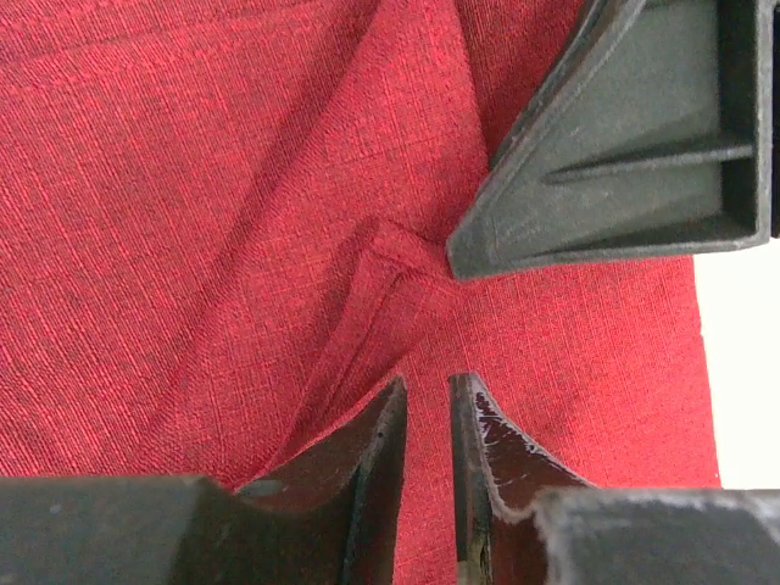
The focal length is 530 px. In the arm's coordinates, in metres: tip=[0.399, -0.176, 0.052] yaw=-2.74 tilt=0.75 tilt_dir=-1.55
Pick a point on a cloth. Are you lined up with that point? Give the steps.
Cloth: pixel (213, 155)
Going straight down, the gripper lands at: (409, 357)
Offset right in the picture ≈ -0.056 m
Offset up in the picture ≈ 0.064 m
Picture right, in the arm's axes = (cos(yaw), sin(yaw)) = (cos(-2.74), sin(-2.74)) = (-0.920, -0.391)
Picture up, in the arm's axes = (-sin(yaw), cos(yaw)) = (0.391, -0.920)
Move = offset right × picture right + offset up × picture up = -0.056 × (-0.920, -0.391) + 0.064 × (0.391, -0.920) = (0.077, -0.037) m
Target = tip + move = (0.399, -0.176) + (0.077, -0.037) = (0.476, -0.213) m
Distance to move = √(0.077² + (-0.037)²) = 0.085 m
Lined up (within 0.02 m)? 0.085 ≥ 0.02, so no
